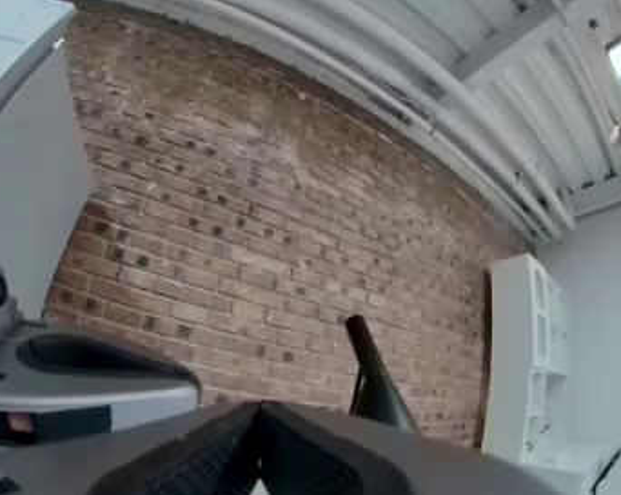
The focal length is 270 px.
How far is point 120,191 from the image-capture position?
74.8 centimetres

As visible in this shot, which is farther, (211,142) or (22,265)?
(211,142)

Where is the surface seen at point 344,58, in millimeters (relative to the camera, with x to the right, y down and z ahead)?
(197, -968, 1282)

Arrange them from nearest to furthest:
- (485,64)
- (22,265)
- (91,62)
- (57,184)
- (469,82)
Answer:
(22,265) < (57,184) < (91,62) < (485,64) < (469,82)

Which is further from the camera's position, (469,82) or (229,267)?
(469,82)

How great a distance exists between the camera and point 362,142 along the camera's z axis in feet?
4.666

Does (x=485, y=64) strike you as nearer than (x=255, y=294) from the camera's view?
No

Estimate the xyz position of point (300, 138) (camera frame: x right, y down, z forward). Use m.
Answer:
(-0.037, -0.490, 1.198)

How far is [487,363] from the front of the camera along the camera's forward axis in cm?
153.9

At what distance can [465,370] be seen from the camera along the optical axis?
140.3 cm

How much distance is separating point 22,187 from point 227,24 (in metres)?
1.347

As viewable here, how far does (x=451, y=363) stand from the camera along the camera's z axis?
4.413 feet

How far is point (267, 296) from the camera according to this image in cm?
91.7

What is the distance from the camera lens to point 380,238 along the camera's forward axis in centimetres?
127.9

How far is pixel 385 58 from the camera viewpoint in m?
1.503

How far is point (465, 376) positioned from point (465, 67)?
1774mm

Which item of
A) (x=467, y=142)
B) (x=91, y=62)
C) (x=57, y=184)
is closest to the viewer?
(x=57, y=184)

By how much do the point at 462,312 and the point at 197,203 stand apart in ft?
4.918

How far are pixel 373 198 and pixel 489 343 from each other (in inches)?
48.24

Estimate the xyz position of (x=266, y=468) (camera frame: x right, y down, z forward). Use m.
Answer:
(-0.015, 0.090, 0.092)

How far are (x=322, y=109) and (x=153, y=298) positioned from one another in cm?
118.4

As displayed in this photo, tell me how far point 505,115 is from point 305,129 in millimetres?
1586

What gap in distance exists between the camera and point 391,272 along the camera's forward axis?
1.259 m
